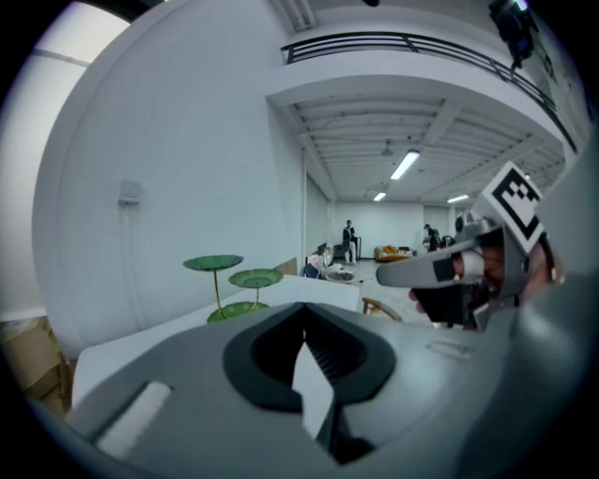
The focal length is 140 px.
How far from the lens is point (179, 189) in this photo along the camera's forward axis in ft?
1.672

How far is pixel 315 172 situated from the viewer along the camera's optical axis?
315.0 centimetres

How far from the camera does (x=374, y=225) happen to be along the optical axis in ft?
17.189

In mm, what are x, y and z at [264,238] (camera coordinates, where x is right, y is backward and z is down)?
(-311, -1203, 37)

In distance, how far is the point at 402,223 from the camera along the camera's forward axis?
4.916m

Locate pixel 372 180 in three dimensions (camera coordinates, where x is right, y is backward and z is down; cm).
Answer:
(211.7, -370.2, -156.7)

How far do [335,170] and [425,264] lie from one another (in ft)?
12.521

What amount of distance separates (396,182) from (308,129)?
10.480 feet

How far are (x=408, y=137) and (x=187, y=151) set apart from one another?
2.738 meters

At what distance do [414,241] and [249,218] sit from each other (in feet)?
20.714

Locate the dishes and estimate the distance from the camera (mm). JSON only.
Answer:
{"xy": [257, 279], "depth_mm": 524}

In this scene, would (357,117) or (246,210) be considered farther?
(357,117)

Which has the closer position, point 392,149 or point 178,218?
point 178,218

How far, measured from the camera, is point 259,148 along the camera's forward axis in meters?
1.070

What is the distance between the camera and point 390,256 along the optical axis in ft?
16.316

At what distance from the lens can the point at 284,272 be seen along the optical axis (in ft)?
5.081

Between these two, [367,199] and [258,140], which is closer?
[258,140]

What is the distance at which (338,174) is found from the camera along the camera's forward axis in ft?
11.992
